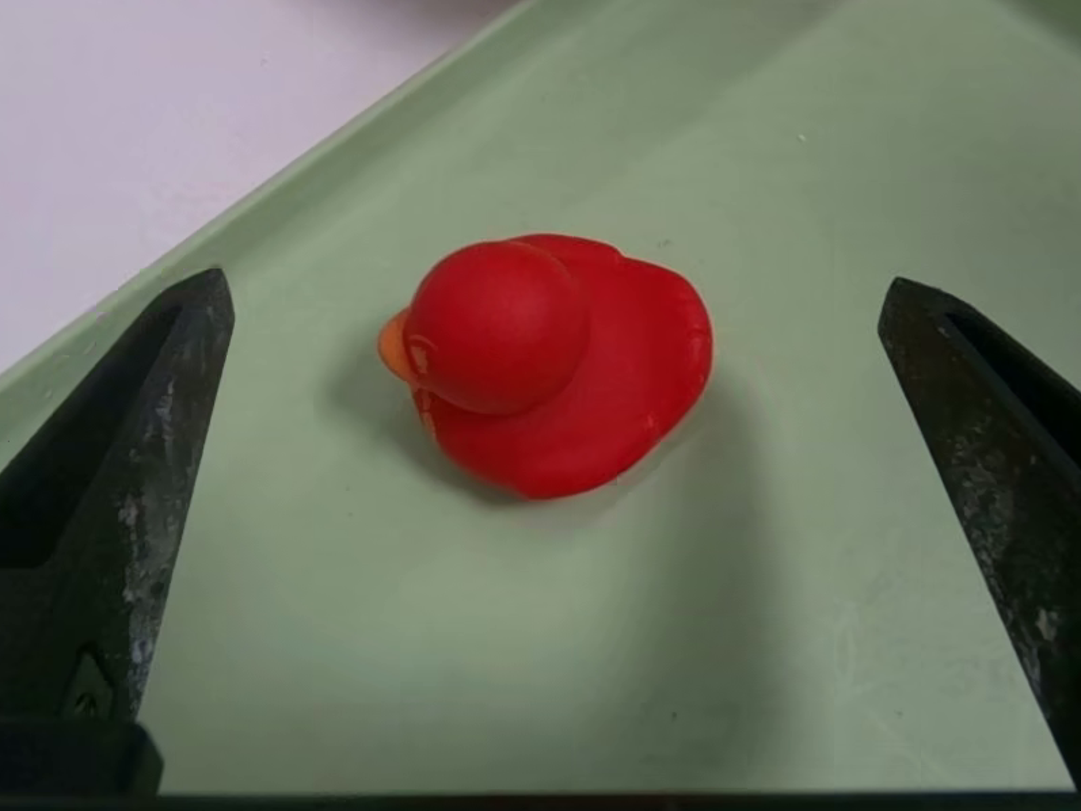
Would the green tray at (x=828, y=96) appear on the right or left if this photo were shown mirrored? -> Left
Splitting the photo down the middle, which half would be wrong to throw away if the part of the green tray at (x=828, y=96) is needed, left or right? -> Right
